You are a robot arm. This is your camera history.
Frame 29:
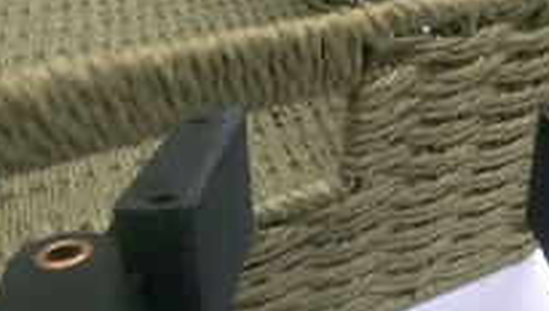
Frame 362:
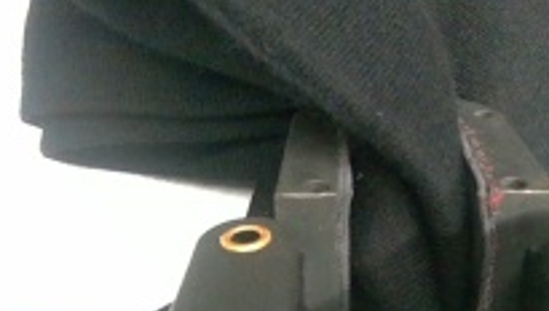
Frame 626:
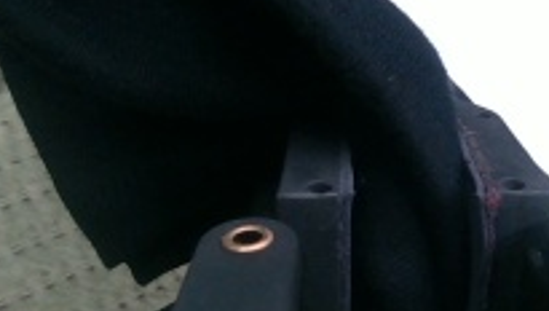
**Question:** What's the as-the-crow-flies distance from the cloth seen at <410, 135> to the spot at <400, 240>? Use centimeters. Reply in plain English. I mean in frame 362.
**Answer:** The distance is about 1.6 cm.

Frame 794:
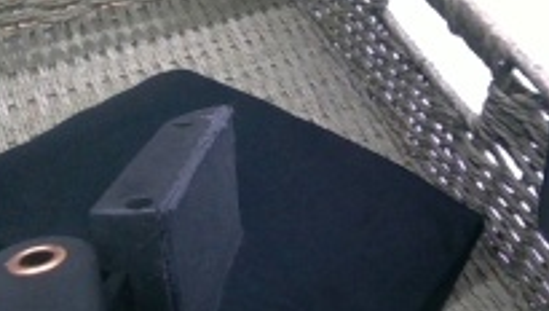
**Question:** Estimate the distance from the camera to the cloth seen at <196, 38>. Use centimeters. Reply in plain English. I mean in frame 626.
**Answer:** Roughly 10.7 cm.

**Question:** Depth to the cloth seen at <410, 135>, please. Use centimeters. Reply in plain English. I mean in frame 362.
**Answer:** Approximately 8.8 cm.

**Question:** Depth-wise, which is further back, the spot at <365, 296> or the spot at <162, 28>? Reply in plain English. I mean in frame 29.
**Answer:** The spot at <162, 28> sits farther back.

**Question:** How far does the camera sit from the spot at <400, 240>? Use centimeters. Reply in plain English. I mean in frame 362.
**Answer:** I'd estimate 8.8 cm.

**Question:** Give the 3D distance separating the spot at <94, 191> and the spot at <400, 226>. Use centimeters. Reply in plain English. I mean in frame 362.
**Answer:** My estimate is 5.4 cm.

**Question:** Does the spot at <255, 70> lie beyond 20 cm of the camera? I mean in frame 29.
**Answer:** No.

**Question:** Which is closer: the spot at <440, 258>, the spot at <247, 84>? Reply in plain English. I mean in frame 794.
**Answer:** That's the spot at <440, 258>.

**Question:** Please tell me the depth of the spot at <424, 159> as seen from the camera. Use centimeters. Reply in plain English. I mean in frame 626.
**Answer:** Maybe 8.9 cm.

